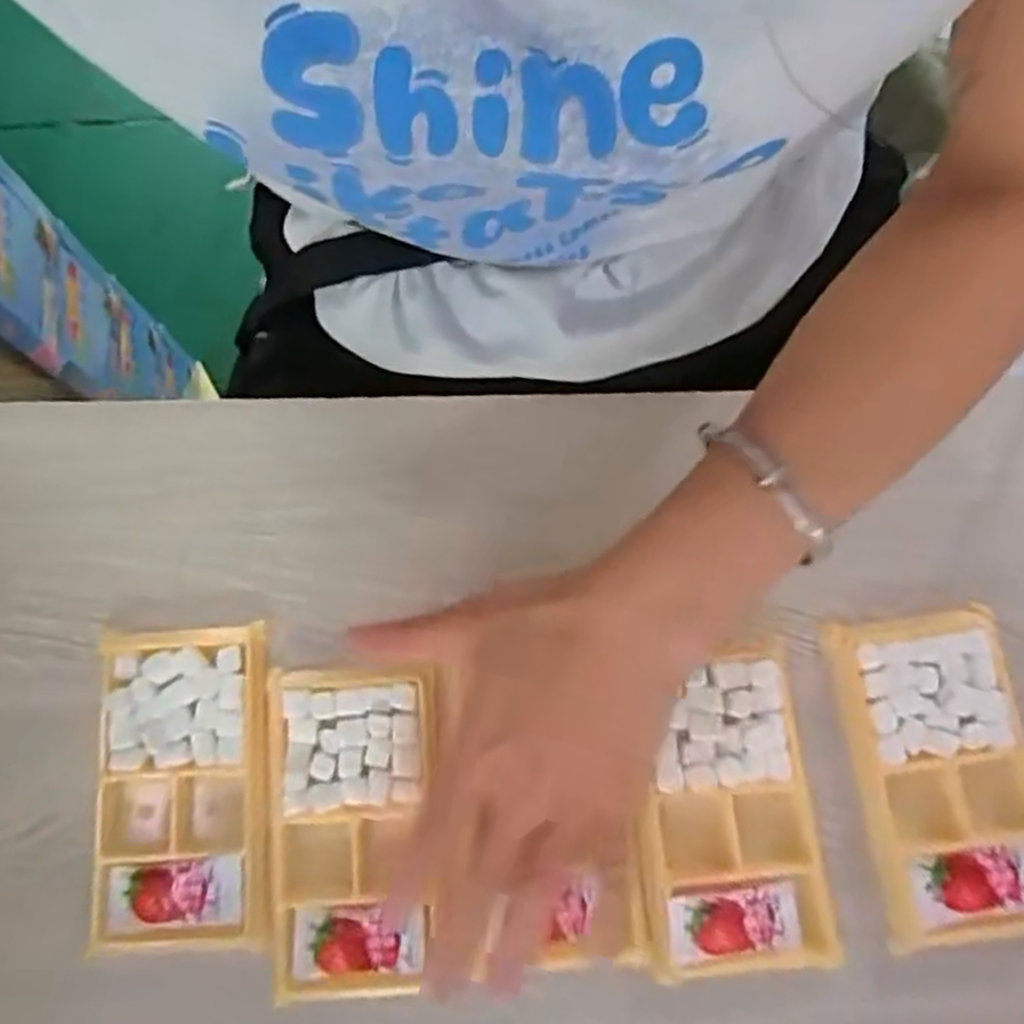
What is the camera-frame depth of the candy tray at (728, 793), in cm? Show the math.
Edge pixels: (712, 659), (752, 973)
Physical size across the line of sight: about 13.9 cm
Size in pixels = sqrt((752 - 712)^2 + (973 - 659)^2) = 317 px
Focal length: about 860 px
Depth = focal length * physical size / size in pixels = 860 * 13.9 / 317 = 37.7 cm
